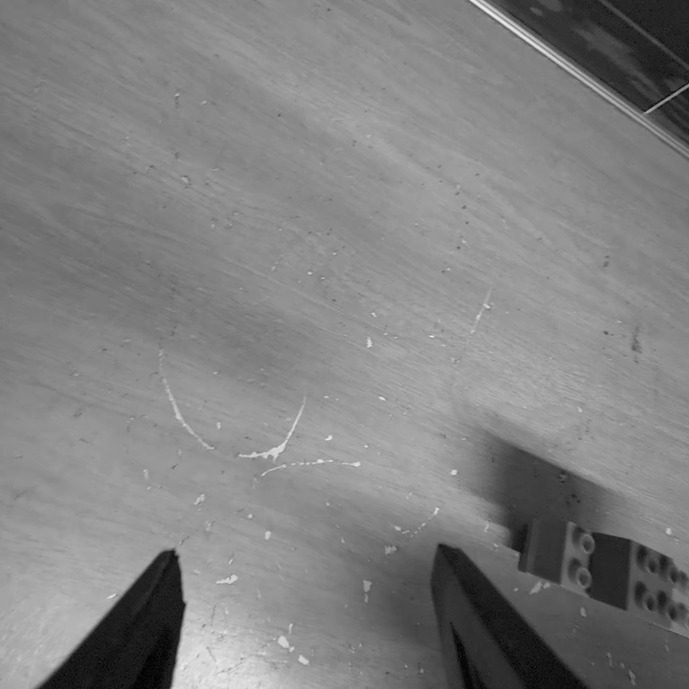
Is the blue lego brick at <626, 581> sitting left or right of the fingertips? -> Right.
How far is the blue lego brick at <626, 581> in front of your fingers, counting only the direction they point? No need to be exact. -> 69 mm.
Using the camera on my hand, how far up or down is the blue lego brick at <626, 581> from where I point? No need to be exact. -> 111 mm down.
